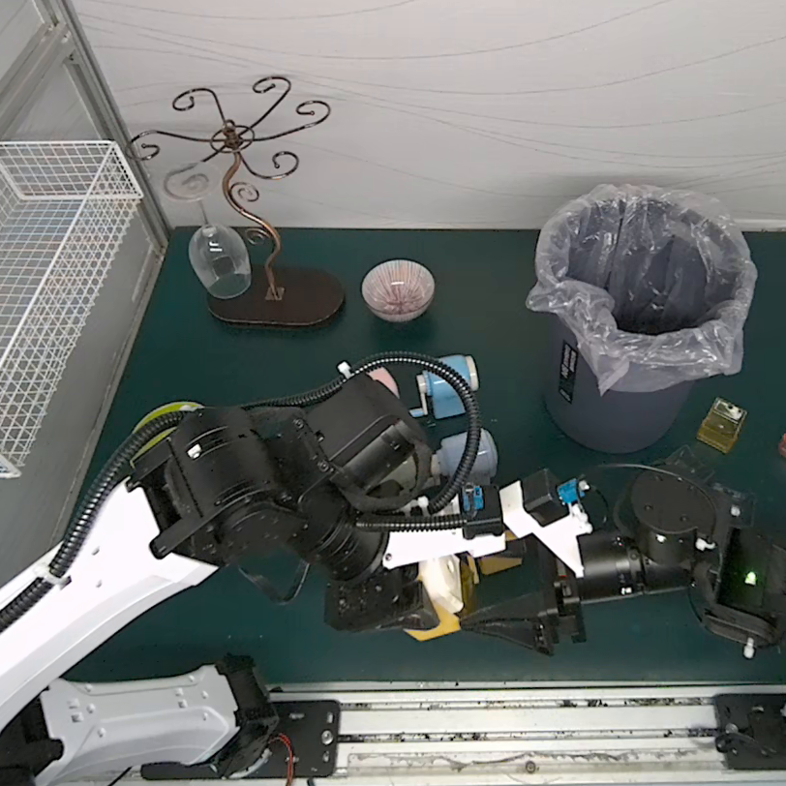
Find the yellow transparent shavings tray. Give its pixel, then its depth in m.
(722, 424), 0.995 m
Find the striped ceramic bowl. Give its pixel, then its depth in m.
(397, 289), 1.135 m
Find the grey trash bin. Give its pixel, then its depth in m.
(622, 420), 0.980 m
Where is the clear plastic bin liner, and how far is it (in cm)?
(647, 283), 97.3 cm
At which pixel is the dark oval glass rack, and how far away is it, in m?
(310, 298), 1.133 m
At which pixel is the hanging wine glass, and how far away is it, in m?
(219, 259), 0.914 m
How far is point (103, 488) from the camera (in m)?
0.403
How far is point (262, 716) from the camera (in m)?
0.650
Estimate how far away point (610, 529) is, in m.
0.588
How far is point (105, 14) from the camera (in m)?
0.956
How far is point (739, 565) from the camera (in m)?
0.568
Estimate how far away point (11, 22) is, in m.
0.872
